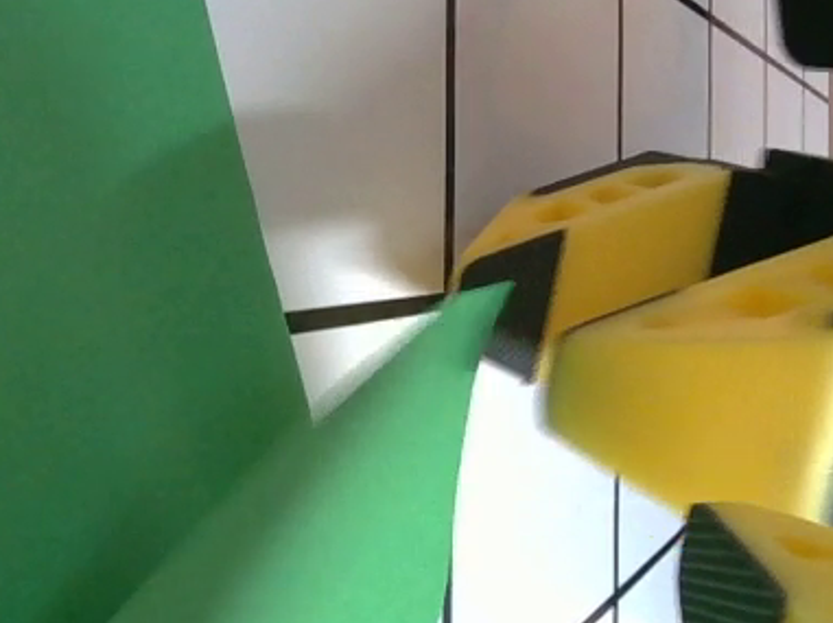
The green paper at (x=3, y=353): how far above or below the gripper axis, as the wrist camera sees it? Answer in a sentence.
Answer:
In the end effector's frame, the green paper at (x=3, y=353)'s up/down displacement from the approach line is 0.5 inches up.
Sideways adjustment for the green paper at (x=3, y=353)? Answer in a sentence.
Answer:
Seen from the wrist camera, the green paper at (x=3, y=353) is offset from the fingertips by 2.0 inches left.
